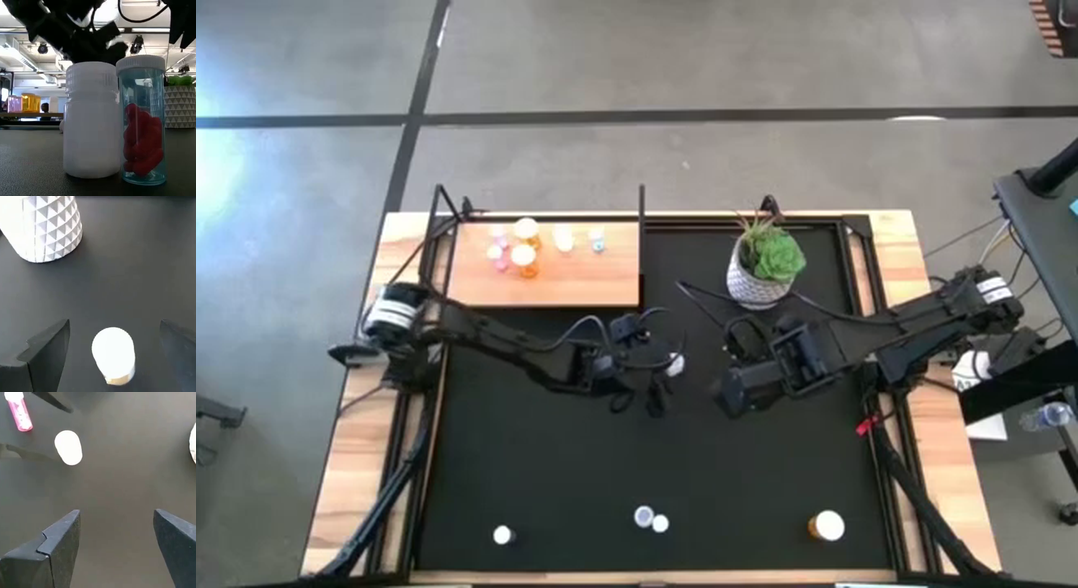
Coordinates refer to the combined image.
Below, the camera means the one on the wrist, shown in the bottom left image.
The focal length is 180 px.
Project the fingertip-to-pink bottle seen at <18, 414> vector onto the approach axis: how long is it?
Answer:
Still 20.7 centimetres.
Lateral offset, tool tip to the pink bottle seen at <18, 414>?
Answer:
Something like 14.8 centimetres to the left.
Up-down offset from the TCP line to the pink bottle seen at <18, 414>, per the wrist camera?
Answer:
About 7.0 centimetres up.
